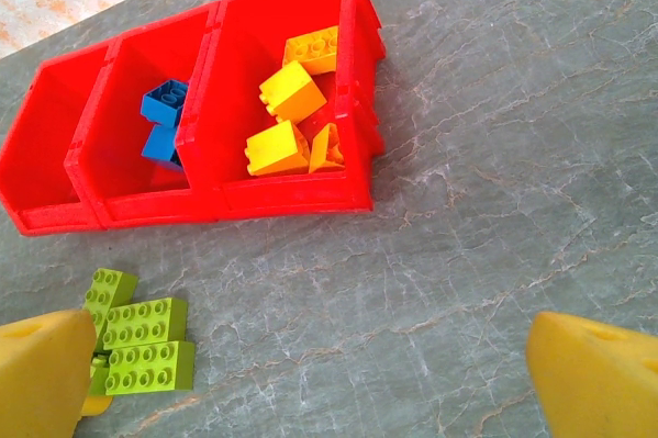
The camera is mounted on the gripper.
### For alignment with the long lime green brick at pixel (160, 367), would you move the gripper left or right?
left

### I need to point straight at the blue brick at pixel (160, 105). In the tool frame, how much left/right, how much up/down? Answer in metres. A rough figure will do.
left: 0.13 m; down: 0.04 m

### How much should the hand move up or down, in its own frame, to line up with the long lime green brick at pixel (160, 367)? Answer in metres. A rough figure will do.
down: 0.18 m

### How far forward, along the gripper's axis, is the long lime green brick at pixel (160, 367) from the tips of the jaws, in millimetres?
139 mm

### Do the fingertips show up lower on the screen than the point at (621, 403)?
no

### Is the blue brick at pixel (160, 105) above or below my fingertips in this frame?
above

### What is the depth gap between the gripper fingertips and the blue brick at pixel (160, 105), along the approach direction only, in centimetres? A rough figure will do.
28 cm

